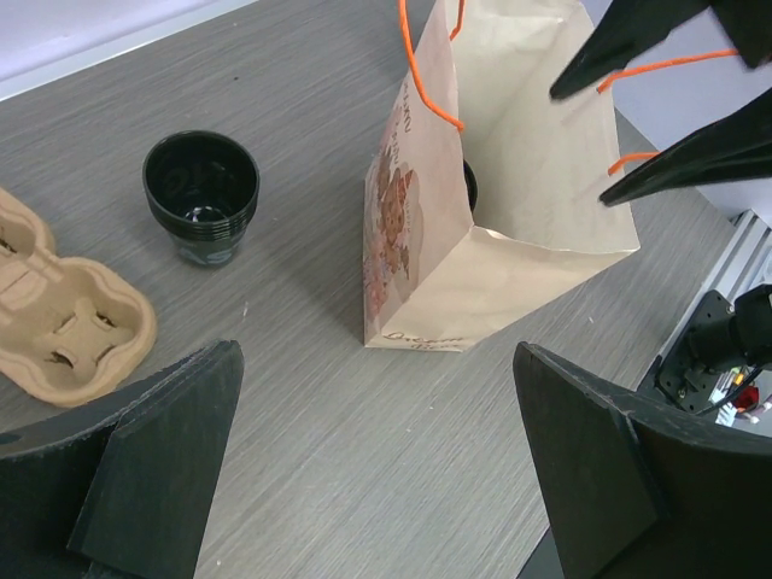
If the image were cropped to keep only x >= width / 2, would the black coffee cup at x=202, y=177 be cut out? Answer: Yes.
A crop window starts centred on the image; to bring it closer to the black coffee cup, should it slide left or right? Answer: Left.
